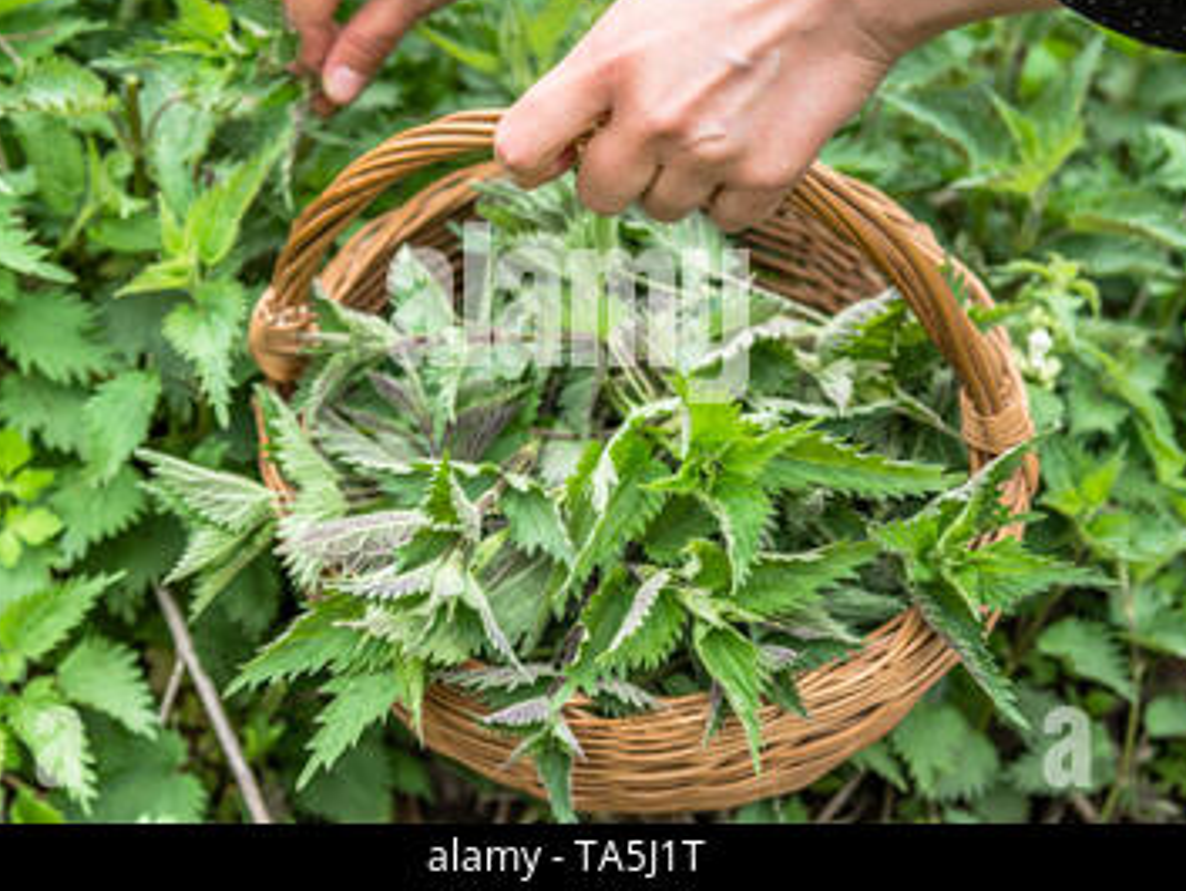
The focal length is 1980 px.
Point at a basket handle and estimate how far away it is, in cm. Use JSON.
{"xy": [814, 200], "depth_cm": 78.6}
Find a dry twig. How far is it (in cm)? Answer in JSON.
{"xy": [213, 707], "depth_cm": 87.6}
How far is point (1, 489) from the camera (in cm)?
85.4
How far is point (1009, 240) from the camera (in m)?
1.000
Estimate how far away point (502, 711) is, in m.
0.752
